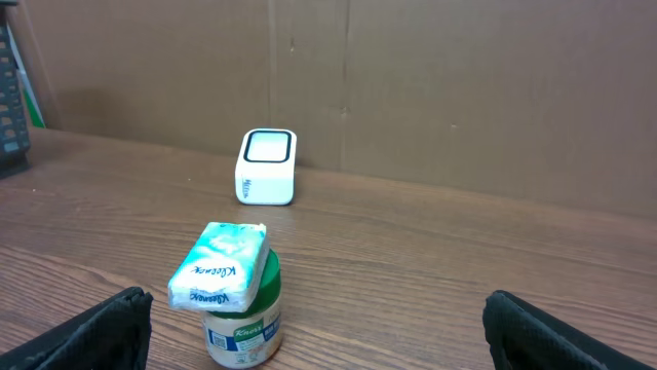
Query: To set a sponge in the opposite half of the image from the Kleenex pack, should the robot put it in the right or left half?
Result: right
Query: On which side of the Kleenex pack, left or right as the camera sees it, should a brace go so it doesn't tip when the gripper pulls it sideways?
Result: right
